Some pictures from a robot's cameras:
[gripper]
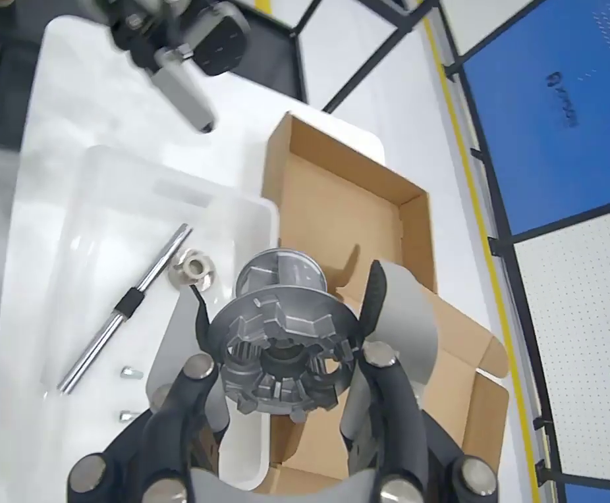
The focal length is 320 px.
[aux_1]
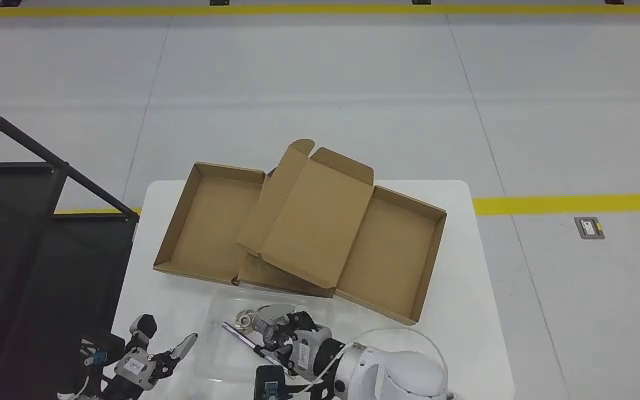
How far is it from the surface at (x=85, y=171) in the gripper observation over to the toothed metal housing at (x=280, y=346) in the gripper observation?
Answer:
317 millimeters
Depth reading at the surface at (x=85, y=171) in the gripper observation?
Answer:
314 millimeters
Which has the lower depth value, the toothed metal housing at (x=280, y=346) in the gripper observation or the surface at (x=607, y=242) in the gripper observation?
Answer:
the toothed metal housing at (x=280, y=346) in the gripper observation
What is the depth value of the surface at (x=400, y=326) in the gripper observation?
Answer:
94 millimeters
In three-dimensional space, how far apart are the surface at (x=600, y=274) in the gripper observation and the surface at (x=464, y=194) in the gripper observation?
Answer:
855 millimeters
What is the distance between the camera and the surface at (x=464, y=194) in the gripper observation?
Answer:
2096 millimeters
